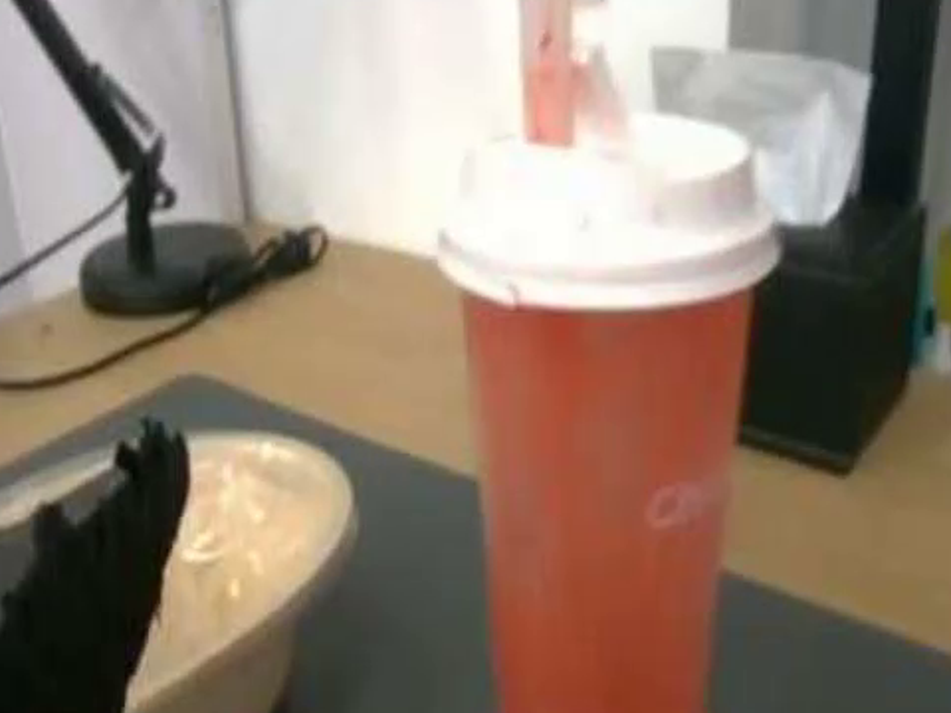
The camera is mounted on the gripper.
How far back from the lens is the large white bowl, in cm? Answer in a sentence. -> I'd estimate 41.7 centimeters.
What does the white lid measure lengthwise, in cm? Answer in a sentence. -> It comes to about 7.7 centimeters.
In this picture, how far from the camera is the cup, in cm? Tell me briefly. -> 21.6 centimeters from the camera.
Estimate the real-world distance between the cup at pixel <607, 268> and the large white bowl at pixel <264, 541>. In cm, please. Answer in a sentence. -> That's roughly 24.4 centimeters.
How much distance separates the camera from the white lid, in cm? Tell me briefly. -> Depth: 22.4 centimeters.
